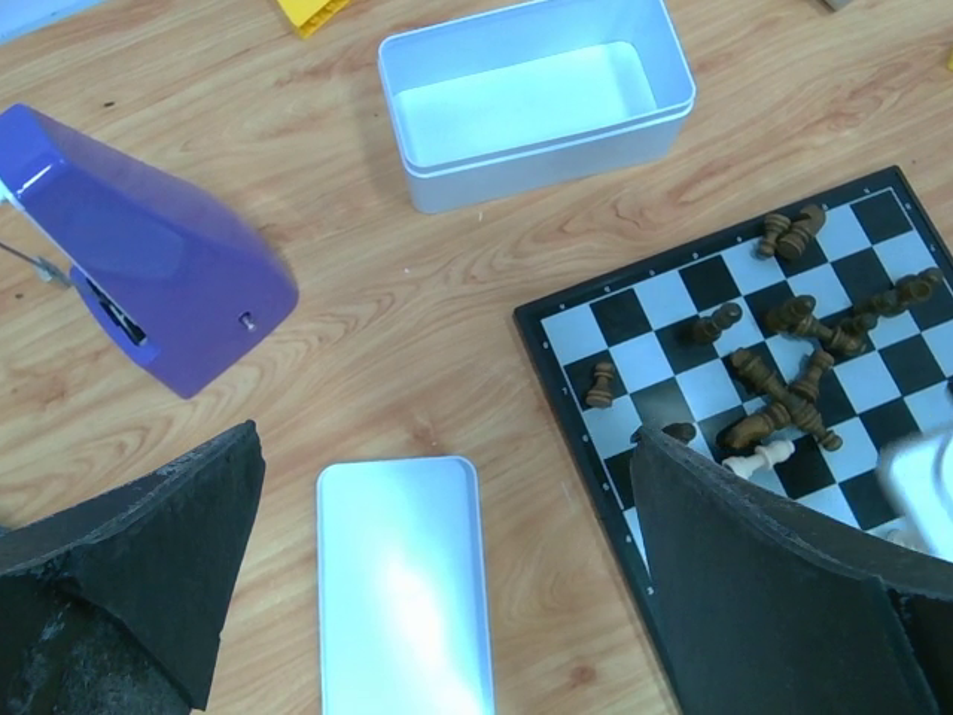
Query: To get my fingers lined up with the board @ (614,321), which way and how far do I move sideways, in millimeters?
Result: Just about 105mm to the right.
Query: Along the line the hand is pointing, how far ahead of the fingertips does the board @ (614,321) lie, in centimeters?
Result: Still 20.2cm.
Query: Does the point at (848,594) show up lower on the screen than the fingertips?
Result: Yes.
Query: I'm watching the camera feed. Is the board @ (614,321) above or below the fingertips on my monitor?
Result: The board @ (614,321) appears above the fingertips in the shot.
